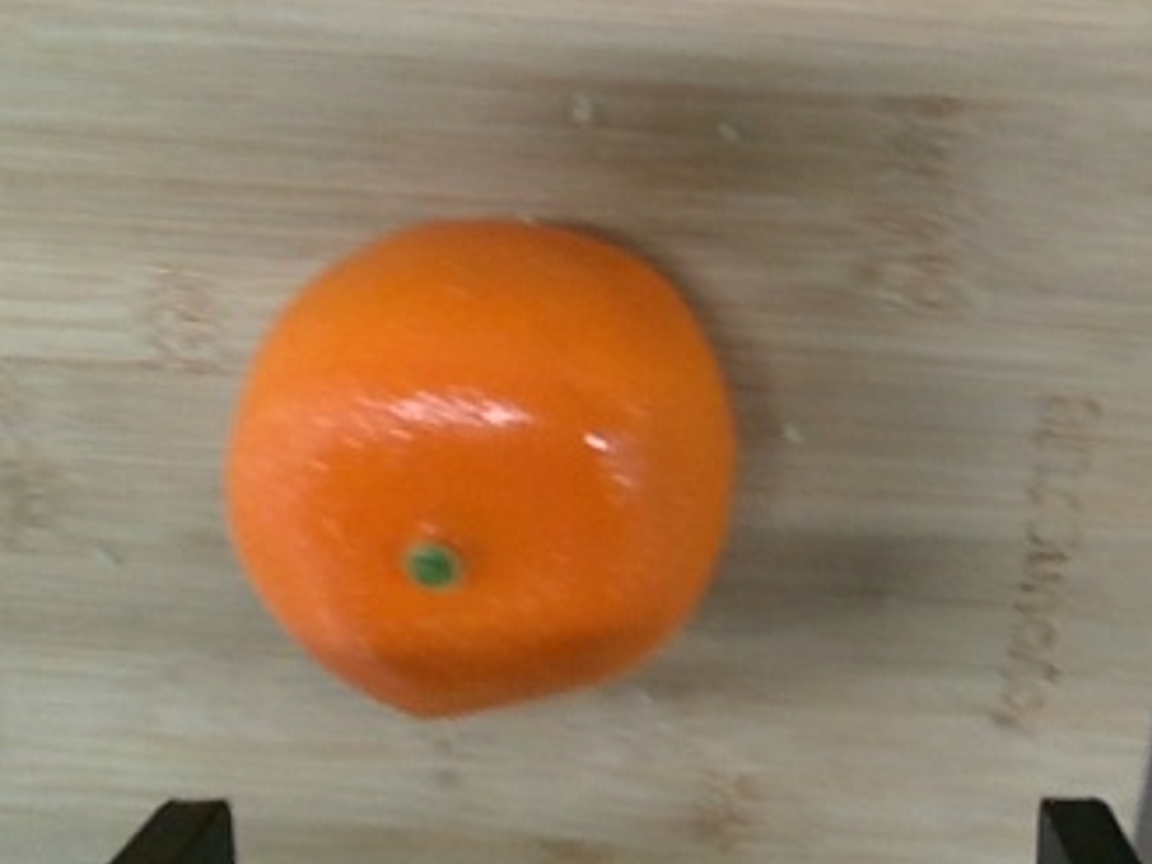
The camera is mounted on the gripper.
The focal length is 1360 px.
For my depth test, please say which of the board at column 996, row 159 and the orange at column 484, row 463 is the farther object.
the board
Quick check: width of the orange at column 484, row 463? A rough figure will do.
approx. 7 cm
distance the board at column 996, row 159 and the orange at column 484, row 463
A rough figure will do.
approx. 10 cm
